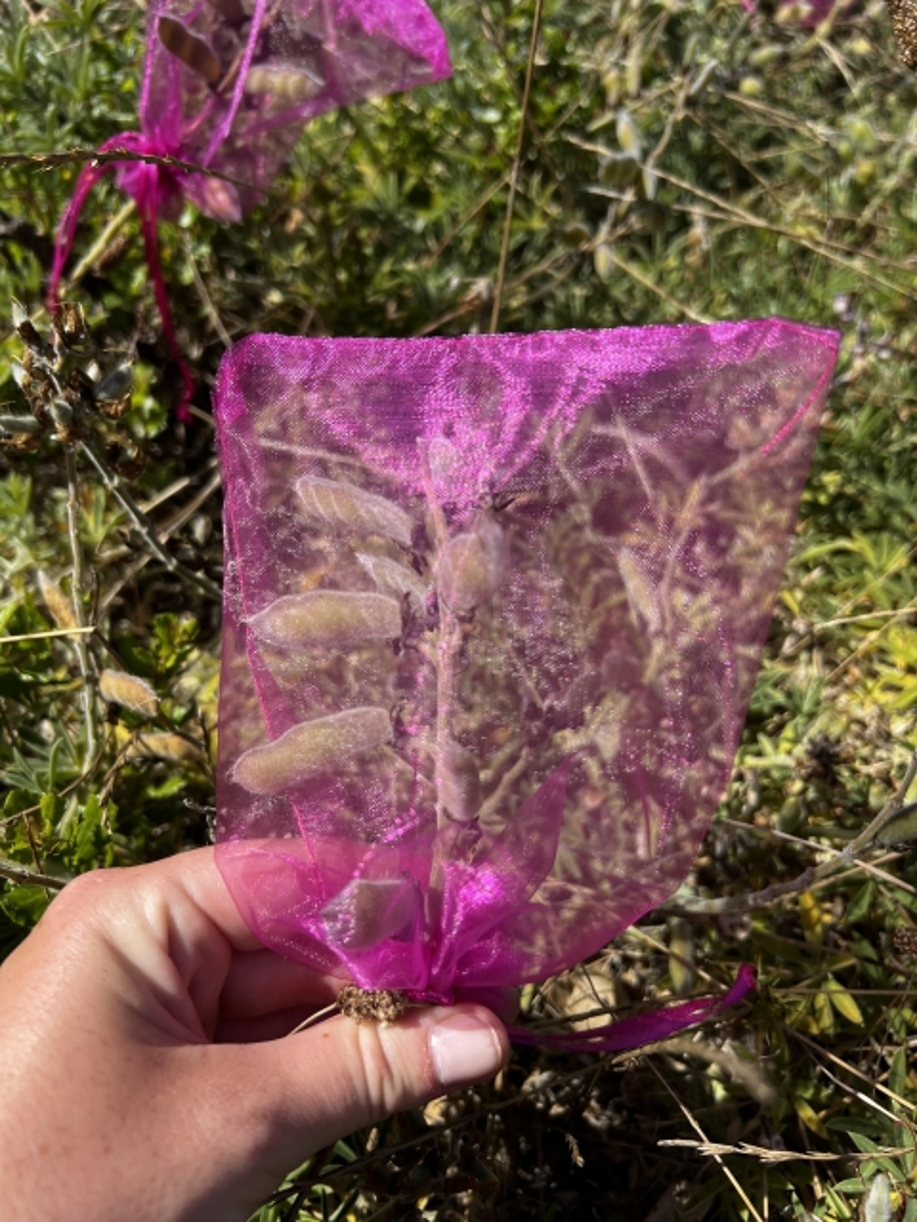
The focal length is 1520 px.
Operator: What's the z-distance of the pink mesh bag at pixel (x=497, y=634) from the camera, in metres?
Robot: 0.269 metres
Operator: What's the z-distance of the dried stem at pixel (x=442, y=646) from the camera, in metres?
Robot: 0.269 metres
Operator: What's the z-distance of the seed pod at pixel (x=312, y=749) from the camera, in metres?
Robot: 0.269 metres
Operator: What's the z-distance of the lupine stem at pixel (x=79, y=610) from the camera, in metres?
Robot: 0.323 metres
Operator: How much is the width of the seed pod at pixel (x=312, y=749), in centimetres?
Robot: 0.9 centimetres
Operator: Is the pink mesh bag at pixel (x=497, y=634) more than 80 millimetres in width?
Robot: yes
